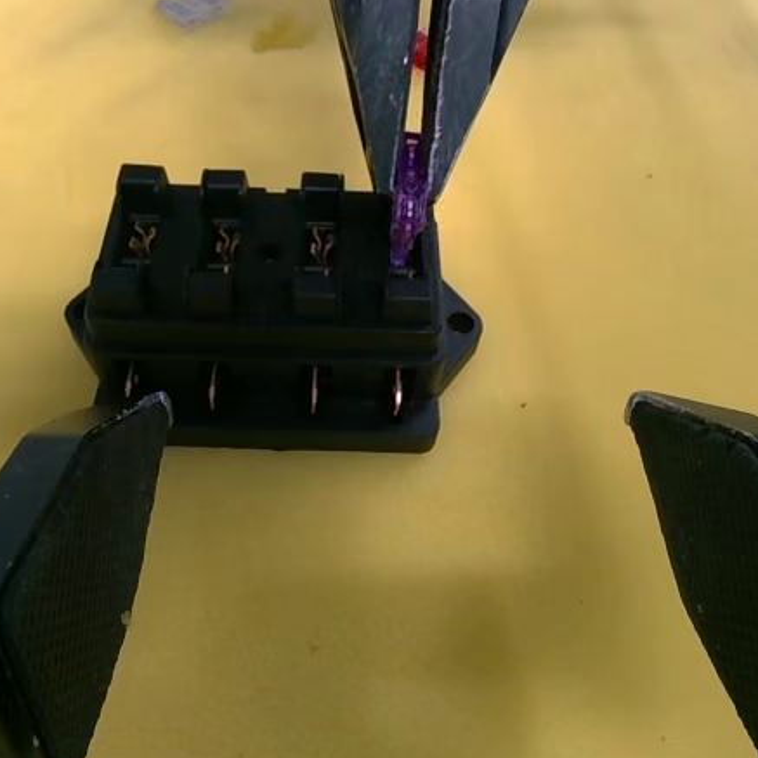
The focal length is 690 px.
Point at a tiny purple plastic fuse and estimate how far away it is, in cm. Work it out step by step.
Location: (408, 205)
Opposite edges: (408, 132), (408, 261)
Apparent size = 261 - 132 = 129 px
Physical size: about 2.0 cm
Distance = focal length * physical size / apparent size = 690 * 2.0 / 129 = 10.7 cm
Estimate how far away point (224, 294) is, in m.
0.108
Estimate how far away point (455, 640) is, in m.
0.107
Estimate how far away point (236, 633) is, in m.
0.107
